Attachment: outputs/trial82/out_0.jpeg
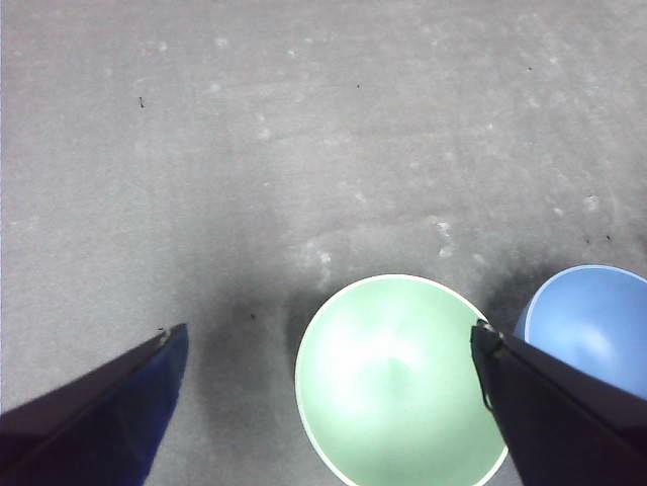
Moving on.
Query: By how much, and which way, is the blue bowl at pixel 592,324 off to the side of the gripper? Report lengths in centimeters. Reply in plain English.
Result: 23.1 centimeters to the right or so.
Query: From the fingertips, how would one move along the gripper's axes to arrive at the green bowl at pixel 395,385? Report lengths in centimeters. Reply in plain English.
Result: 5.1 centimeters to the right, 16.5 centimeters down and 19.2 centimeters forward to reach the green bowl at pixel 395,385.
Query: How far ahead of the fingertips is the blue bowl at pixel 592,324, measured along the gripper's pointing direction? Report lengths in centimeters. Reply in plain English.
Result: It's 24.4 centimeters.
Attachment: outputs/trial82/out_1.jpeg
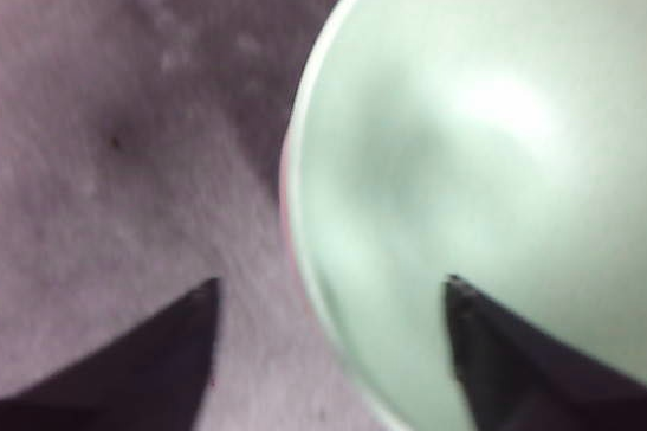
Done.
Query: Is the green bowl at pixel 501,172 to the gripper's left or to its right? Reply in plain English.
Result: Hmm, right.
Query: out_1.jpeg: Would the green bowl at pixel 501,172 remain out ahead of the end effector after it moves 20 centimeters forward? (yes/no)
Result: no
